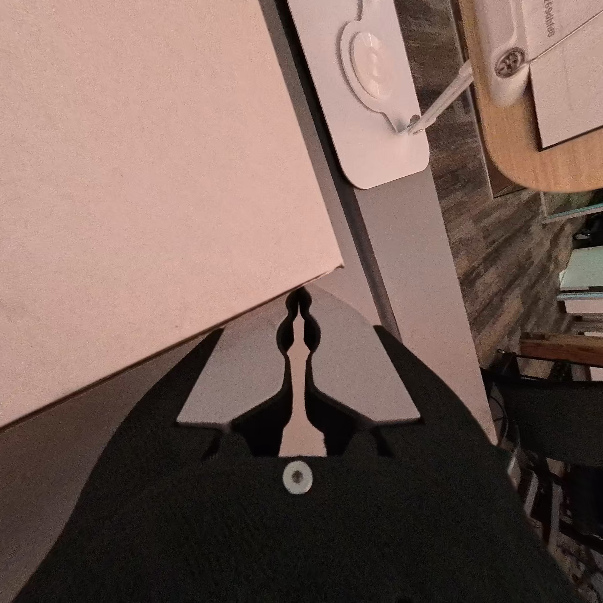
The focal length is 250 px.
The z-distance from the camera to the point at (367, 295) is 27.0 centimeters.
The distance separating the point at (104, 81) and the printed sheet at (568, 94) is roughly 20.4 centimeters.
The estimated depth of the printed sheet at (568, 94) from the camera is 12.9 centimeters.
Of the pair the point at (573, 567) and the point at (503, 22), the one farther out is the point at (573, 567).
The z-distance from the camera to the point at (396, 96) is 29.0 centimeters.
